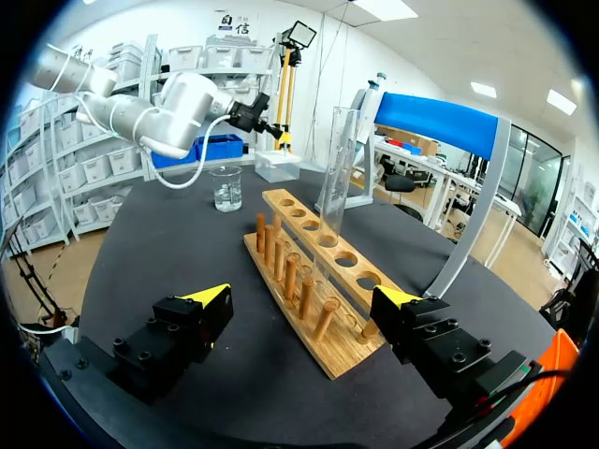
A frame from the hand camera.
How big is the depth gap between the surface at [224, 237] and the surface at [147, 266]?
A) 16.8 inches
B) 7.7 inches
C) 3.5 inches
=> C
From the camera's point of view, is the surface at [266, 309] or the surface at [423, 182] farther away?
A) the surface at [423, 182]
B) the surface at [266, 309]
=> A
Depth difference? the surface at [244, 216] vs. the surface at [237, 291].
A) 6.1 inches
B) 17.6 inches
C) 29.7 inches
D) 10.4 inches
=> A
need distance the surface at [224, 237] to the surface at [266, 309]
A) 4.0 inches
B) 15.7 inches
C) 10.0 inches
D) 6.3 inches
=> D
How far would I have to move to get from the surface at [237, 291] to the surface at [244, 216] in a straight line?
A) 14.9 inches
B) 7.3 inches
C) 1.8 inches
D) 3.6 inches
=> B
